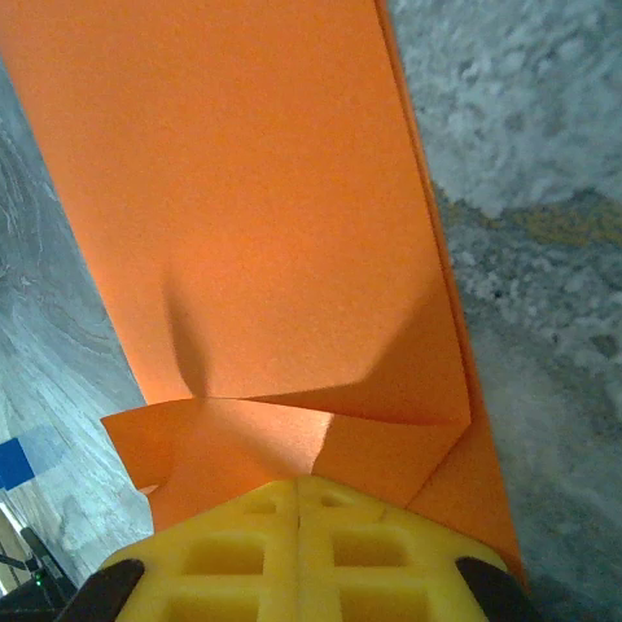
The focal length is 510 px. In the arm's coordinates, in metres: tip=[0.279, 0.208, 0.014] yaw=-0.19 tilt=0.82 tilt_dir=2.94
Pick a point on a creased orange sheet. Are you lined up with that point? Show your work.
Creased orange sheet: at (231, 145)
Going straight down, the gripper lands at: (308, 497)
Gap right in the picture ≈ -0.013 m
Gap up in the picture ≈ 0.063 m
Picture right, in the arm's axes = (cos(yaw), sin(yaw)) = (cos(-0.19), sin(-0.19)) = (0.982, -0.189)
Picture up, in the arm's axes = (-sin(yaw), cos(yaw)) = (0.189, 0.982)
Move = gap right × picture right + gap up × picture up = -0.013 × (0.982, -0.189) + 0.063 × (0.189, 0.982) = (-0.001, 0.064) m
Target = tip + move = (0.279, 0.208) + (-0.001, 0.064) = (0.278, 0.272) m
Distance to move = √((-0.001)² + 0.064²) = 0.064 m
Lined up (within 0.02 m)? 0.064 ≥ 0.02, so no
